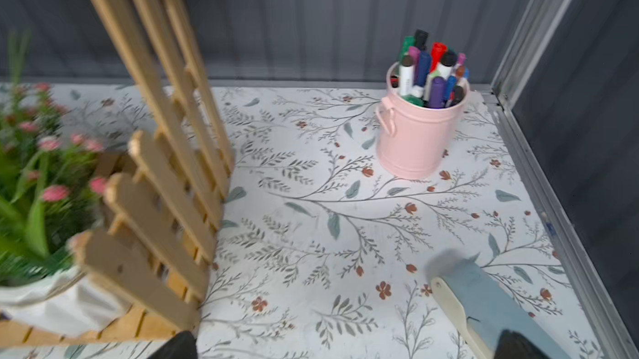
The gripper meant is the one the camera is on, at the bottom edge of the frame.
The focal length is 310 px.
What's the approach-axis offset to the pink plant at pixel [56, 193] from the fingertips?
0.134 m ahead.
By how much, and which way, is the pink plant at pixel [56, 193] off to the side of the gripper?
From here, 0.222 m left.
